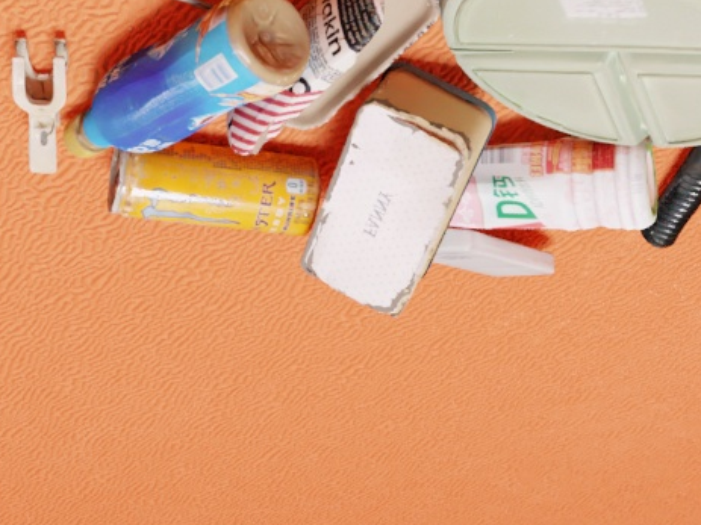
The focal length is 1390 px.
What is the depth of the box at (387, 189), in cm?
95.9
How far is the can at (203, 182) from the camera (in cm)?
99.3
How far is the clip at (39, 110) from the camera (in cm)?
92.2
